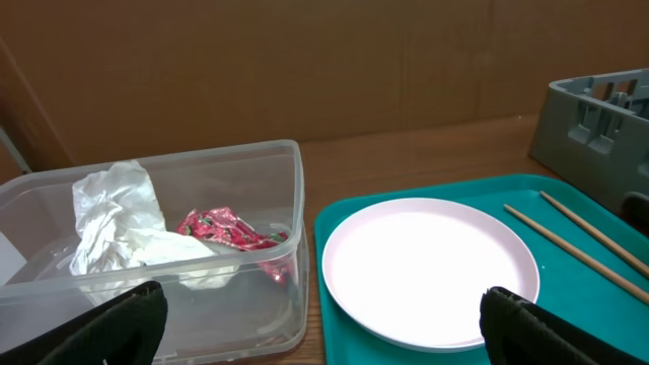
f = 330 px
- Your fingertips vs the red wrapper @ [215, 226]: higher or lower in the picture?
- Lower
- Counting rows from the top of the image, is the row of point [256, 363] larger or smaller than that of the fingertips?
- Larger
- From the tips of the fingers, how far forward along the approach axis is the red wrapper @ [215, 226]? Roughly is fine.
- ~9 inches
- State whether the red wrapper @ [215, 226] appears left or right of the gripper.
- Left
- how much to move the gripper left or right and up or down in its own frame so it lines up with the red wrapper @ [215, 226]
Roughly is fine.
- Left 5 inches, down 5 inches
